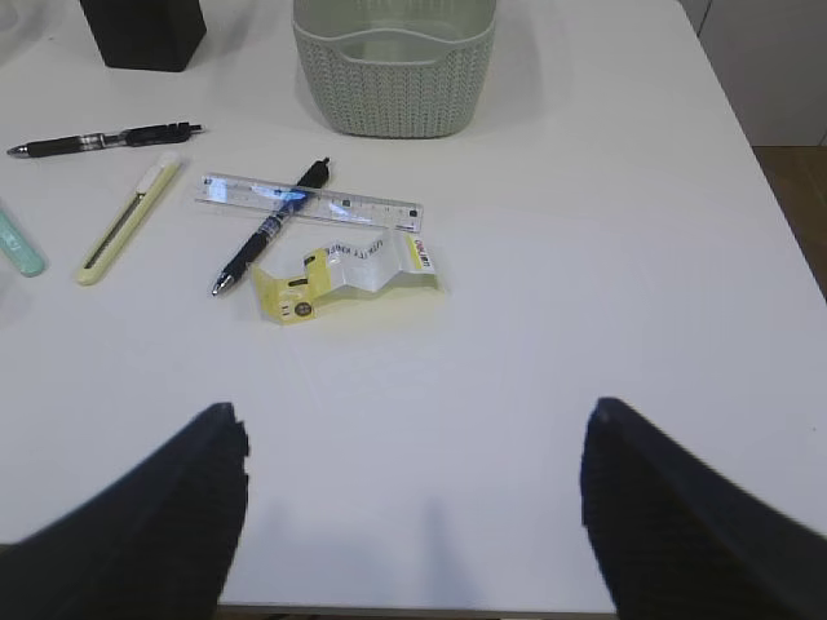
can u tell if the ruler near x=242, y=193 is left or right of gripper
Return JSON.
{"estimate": "left"}
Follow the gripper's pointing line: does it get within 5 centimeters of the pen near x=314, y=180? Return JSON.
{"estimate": false}
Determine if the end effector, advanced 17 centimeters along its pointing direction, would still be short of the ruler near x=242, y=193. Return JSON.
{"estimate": true}
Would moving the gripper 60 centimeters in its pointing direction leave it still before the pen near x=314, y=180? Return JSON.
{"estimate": false}
